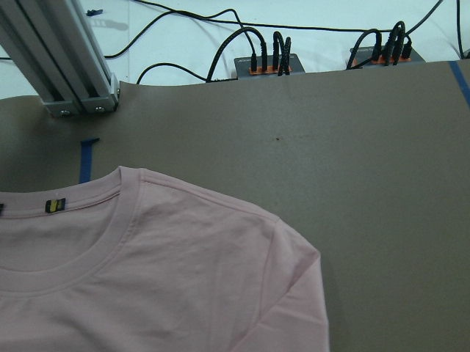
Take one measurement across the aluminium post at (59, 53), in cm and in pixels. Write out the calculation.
True span ≈ 7.0 cm
Edges: (21, 73), (95, 36)
Span in pixels = √((95 - 21)² + (73 - 36)²) = 83 px
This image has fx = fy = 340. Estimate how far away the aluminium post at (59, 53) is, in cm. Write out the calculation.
Depth = focal length · true span / span in pixels = 340 · 7.0 / 83 = 28.7 cm
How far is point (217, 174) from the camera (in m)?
0.321
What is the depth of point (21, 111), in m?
0.345
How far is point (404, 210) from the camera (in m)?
0.311
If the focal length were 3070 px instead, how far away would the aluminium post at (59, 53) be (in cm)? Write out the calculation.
Depth = focal length · true span / span in pixels = 3070 · 7.0 / 83 = 258.9 cm
